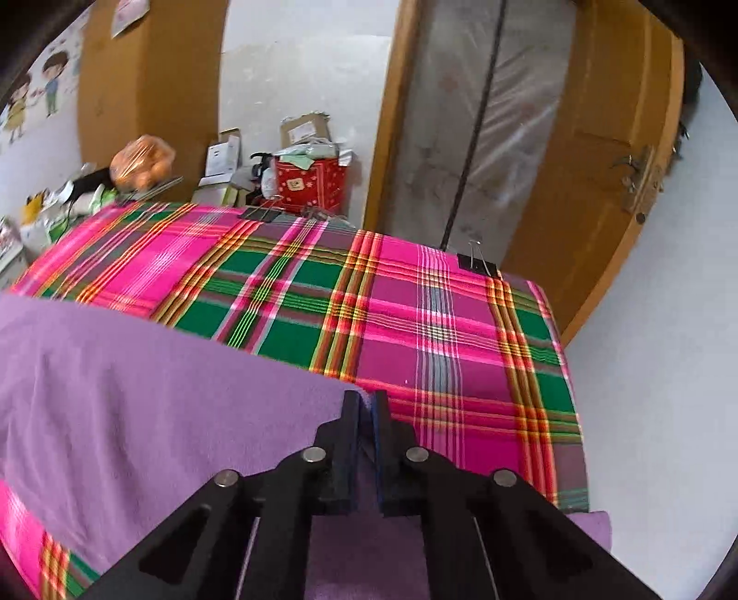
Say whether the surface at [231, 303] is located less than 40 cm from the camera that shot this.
yes
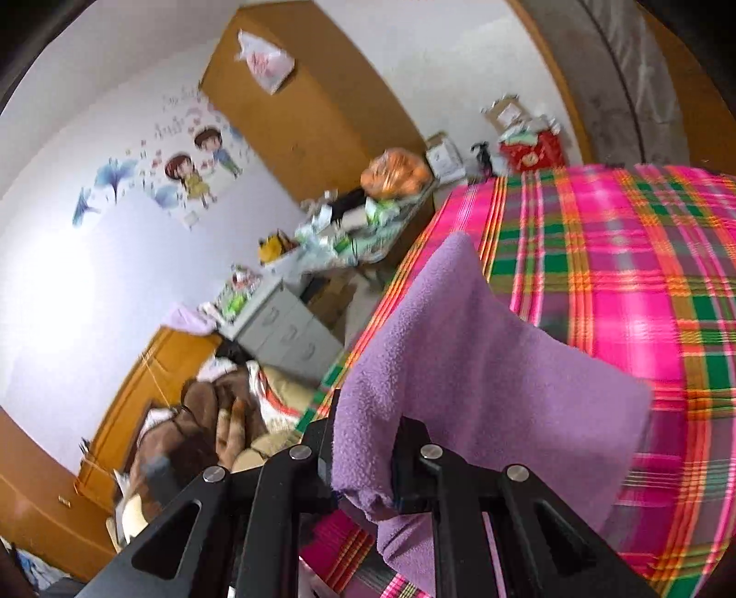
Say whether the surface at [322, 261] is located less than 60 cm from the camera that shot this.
no
